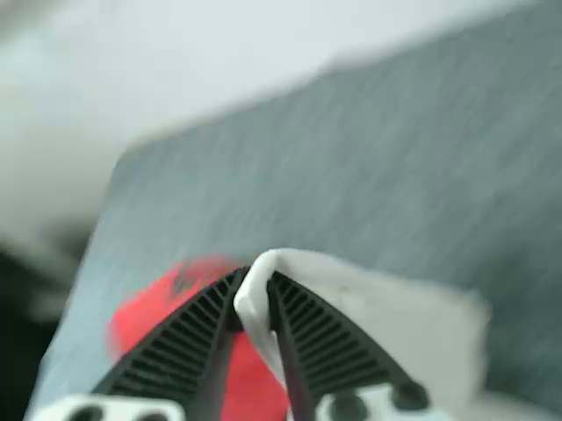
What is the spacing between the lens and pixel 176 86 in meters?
0.528

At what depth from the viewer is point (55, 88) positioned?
1.756 feet

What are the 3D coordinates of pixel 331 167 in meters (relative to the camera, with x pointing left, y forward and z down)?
(-0.058, 0.439, -0.048)

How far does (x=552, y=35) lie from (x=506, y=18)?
0.053 meters

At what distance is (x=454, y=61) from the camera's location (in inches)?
16.82

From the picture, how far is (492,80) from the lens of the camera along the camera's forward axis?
1.305 feet

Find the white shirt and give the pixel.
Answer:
(386,320)

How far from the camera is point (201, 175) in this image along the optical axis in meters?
0.531

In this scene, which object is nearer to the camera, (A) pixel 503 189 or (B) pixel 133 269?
(A) pixel 503 189

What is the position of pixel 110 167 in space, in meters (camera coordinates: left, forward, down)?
(0.287, 0.677, -0.075)

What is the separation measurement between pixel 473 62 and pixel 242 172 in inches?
11.15

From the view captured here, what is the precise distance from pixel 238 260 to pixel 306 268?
28.8 centimetres

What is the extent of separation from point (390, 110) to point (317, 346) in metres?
0.392

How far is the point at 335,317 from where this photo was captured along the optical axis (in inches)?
4.05

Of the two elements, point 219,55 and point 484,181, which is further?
point 219,55

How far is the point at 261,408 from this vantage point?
268mm

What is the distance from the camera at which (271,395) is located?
272mm

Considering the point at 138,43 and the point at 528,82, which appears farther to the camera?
the point at 138,43
